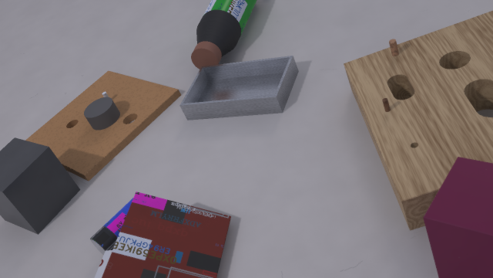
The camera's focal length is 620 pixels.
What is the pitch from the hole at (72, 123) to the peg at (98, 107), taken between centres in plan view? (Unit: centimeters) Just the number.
4.6
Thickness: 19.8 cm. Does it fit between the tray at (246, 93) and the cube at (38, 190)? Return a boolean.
false
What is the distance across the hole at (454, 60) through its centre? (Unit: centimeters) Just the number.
2.4
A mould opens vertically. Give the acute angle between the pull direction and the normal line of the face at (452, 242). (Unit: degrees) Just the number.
90
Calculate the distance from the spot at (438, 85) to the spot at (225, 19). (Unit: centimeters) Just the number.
26.9
